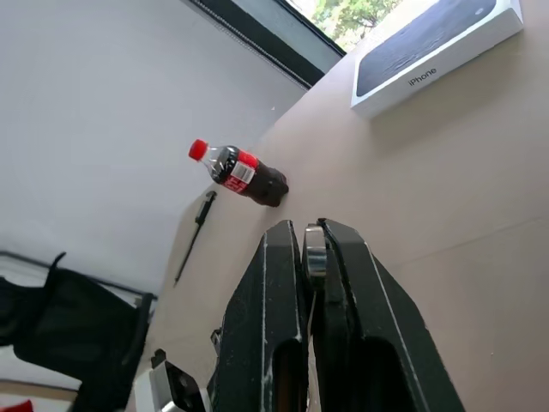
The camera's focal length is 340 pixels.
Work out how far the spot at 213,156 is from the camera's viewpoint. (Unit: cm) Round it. Roughly 46 cm
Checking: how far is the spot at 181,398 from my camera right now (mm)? Roughly 227 mm
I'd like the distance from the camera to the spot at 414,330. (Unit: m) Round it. Roughly 0.06 m
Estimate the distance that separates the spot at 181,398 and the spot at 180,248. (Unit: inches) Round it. Roughly 24 in
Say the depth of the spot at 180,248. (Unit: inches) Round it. Roughly 32 in
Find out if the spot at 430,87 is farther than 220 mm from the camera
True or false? True
